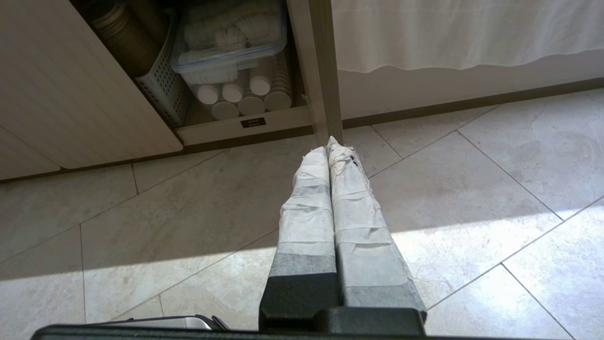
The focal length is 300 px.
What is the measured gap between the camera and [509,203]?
73.8 centimetres

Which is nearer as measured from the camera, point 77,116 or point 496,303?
point 496,303

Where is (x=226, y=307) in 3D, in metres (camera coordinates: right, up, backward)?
(-0.178, -0.317, -0.705)

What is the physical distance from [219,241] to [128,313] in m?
0.272

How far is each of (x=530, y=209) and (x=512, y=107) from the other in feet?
1.118

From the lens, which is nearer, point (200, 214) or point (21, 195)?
point (200, 214)

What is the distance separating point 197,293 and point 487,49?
2.957 ft

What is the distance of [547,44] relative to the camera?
27.57 inches

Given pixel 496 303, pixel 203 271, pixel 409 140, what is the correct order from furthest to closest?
pixel 409 140 > pixel 203 271 > pixel 496 303

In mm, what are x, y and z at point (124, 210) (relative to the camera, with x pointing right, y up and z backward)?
(-539, -117, -913)

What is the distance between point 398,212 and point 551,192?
1.220 feet

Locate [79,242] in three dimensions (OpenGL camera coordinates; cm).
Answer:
(-64.9, -20.6, -87.5)

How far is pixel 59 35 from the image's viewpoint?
610mm

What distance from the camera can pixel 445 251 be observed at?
701 millimetres

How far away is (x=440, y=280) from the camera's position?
668mm

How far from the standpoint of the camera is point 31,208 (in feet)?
3.209

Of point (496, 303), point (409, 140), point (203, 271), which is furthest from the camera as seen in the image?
point (409, 140)

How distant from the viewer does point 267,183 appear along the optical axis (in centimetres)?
87.9

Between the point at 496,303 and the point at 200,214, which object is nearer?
the point at 496,303

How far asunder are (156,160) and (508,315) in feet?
3.391

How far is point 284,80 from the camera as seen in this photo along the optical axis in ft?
2.700

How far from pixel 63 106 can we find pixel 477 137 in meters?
1.107

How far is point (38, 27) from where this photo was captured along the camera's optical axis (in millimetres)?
592
